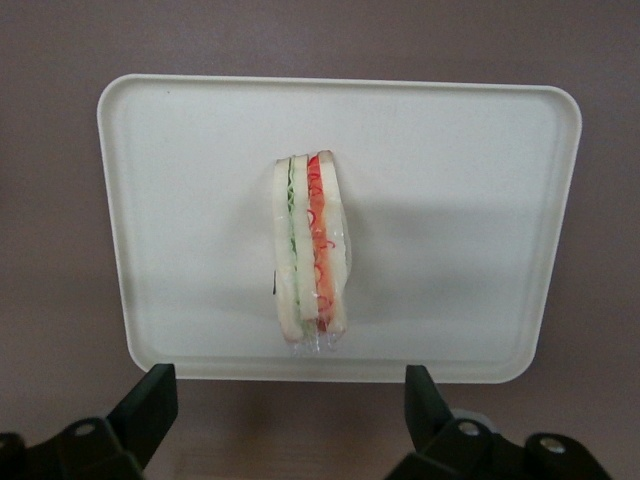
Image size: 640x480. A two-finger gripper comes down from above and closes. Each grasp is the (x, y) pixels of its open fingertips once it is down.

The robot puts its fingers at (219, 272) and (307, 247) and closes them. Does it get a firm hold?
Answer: No

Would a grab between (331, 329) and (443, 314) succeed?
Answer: No

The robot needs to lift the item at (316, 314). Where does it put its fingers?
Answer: [[260, 249], [359, 238]]

